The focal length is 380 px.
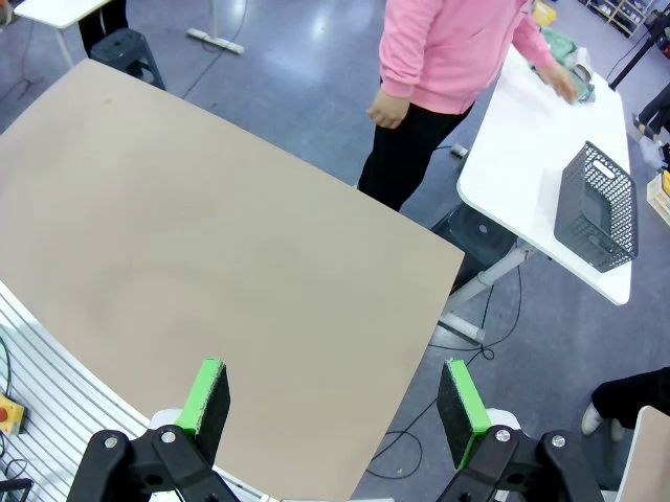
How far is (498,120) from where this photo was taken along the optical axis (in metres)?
0.99

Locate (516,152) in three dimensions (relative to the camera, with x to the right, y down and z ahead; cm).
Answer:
(50.2, -29.7, 95.1)

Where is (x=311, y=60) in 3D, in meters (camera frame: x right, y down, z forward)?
(-0.166, -1.288, 2.230)

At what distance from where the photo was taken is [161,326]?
0.61 metres

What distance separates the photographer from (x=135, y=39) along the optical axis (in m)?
1.57

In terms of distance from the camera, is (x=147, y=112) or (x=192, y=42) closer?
(x=147, y=112)

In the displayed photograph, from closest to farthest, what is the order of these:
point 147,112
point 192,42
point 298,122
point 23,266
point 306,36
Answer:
1. point 23,266
2. point 147,112
3. point 298,122
4. point 192,42
5. point 306,36

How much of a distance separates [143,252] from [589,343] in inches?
84.11

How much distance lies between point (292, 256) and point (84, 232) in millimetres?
437

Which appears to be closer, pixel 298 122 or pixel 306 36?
pixel 298 122

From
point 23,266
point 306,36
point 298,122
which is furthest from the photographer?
point 306,36

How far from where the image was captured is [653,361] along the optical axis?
1.77 m

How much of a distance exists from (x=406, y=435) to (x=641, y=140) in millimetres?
3513

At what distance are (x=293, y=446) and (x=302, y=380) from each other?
0.378ft

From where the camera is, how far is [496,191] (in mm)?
872

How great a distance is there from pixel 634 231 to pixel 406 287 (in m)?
0.72

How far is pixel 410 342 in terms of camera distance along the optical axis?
2.236 feet

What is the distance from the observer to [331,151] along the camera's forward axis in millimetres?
1940

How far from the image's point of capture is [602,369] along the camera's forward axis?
1694 mm

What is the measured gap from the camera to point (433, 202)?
75.37 inches

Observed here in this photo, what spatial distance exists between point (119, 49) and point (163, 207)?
1.49m

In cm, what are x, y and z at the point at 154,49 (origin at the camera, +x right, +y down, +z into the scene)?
(-124.3, -142.1, 209.5)

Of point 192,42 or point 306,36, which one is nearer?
point 192,42
